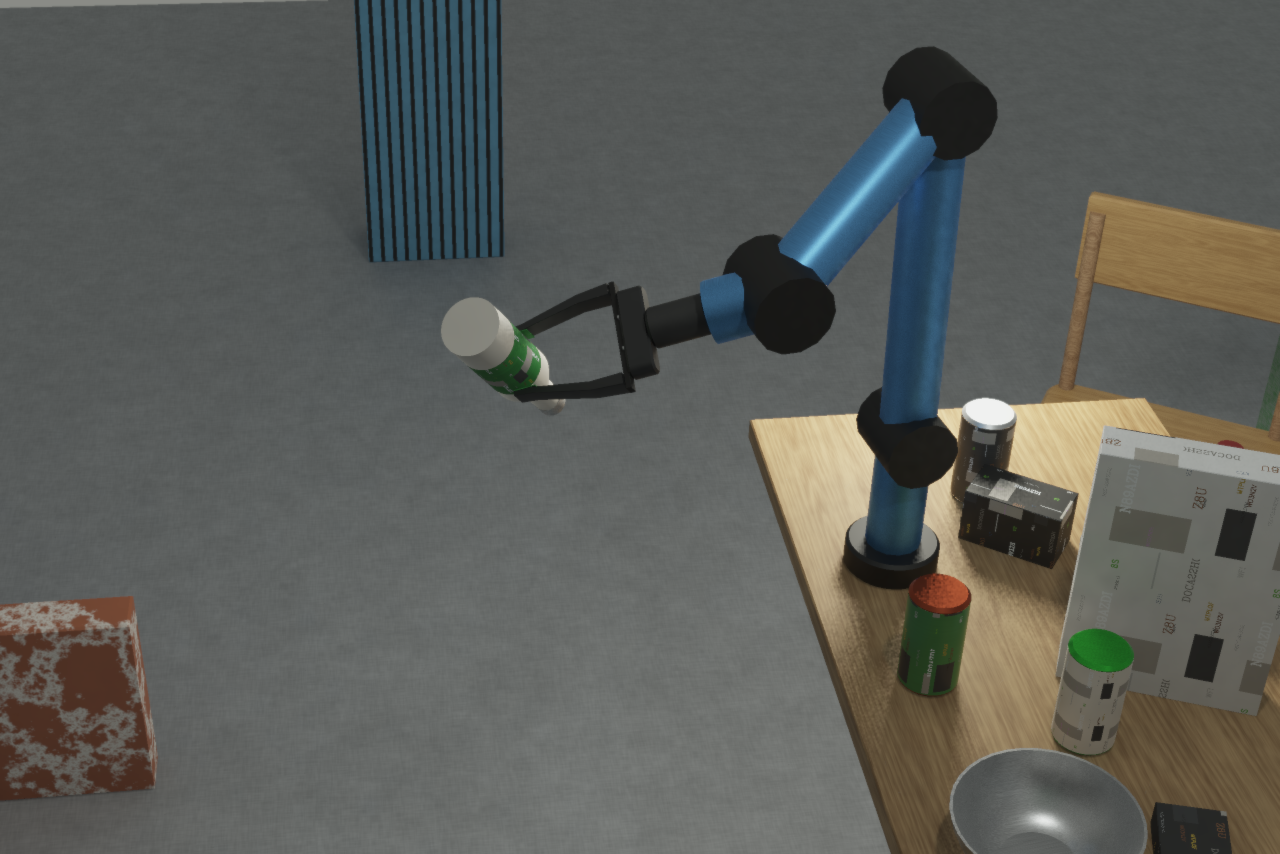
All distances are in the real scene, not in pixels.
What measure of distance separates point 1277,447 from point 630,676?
1230 millimetres

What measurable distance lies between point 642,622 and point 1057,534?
1505mm

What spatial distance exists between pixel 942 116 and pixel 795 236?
0.618 feet

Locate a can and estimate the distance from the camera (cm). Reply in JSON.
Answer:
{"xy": [933, 634], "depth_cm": 195.3}

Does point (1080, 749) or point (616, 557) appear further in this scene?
point (616, 557)

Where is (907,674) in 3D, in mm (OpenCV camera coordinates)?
(287, 265, 2000)

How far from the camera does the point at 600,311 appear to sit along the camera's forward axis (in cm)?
455.0

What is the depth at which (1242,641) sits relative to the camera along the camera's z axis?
1.947 metres

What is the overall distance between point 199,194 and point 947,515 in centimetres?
322.1

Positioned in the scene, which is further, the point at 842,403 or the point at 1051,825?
the point at 842,403

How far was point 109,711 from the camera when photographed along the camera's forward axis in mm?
3056

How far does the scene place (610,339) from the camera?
174.84 inches

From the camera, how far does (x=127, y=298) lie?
4.534m

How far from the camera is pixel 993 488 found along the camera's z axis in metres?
2.208

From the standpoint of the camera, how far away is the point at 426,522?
3.817 meters

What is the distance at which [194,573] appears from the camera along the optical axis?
3.656m

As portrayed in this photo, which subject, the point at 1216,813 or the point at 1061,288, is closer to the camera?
the point at 1216,813

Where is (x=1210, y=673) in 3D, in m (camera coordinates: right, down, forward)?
(0.605, 0.261, 1.980)
